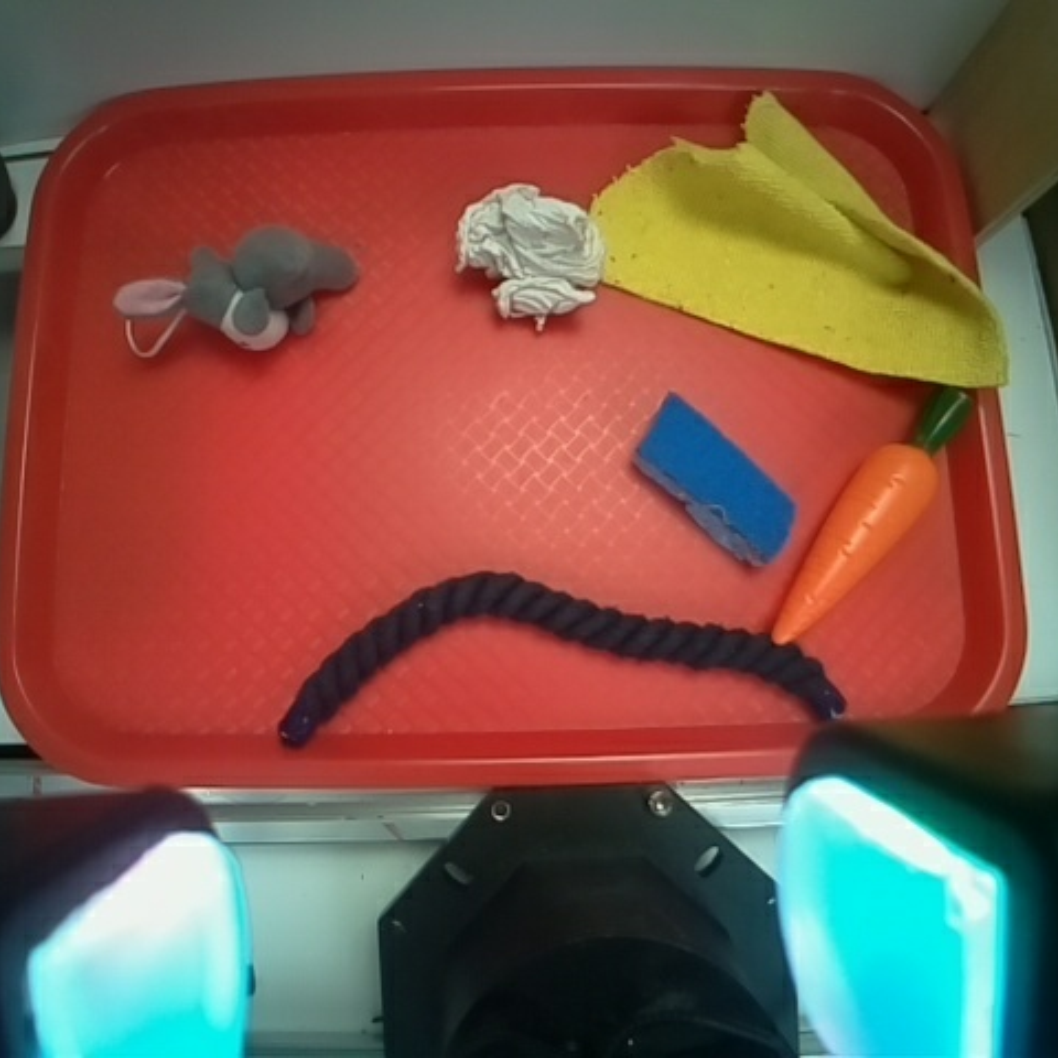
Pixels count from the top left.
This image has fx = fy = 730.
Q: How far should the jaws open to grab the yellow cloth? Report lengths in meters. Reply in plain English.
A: Best guess: 0.082 metres.
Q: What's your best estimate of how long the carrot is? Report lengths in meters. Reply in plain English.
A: It's about 0.122 metres long.
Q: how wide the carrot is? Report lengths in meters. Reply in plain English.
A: 0.030 metres wide.
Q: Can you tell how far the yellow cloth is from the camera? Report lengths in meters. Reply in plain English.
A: I'd estimate 0.305 metres.
